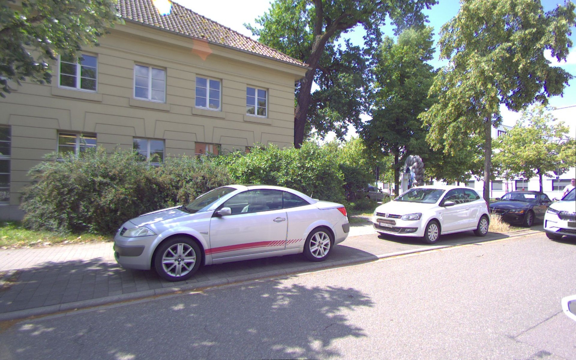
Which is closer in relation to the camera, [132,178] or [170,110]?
[132,178]

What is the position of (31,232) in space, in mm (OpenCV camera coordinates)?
(-6338, 1197, 7248)

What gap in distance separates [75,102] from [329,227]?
11553 mm

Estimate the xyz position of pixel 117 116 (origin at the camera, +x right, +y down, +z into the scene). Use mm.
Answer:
(-7240, -2648, 12381)

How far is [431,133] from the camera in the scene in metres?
11.7

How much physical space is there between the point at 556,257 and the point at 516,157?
24.2 m

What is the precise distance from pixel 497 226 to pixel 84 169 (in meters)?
12.9

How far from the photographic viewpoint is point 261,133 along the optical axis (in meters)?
15.8

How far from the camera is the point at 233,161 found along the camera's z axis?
10.6m

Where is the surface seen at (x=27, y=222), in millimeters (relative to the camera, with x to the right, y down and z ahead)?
(-7171, 1065, 8073)

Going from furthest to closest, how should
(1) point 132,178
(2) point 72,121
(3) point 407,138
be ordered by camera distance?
1. (3) point 407,138
2. (2) point 72,121
3. (1) point 132,178

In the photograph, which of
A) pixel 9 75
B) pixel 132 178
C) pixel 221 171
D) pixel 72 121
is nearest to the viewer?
pixel 9 75

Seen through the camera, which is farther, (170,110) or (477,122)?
(170,110)

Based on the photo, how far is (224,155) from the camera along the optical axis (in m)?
12.4

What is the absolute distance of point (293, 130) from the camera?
20193 millimetres

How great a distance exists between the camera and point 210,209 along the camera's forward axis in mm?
4646

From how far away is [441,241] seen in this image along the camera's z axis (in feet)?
25.2

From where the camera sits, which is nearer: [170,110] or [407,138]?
[170,110]

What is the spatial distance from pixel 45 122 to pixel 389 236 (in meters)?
12.9

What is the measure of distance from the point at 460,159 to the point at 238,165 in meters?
15.4

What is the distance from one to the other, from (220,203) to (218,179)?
4227mm

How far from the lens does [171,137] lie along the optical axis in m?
13.5

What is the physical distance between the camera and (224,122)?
14.8 m
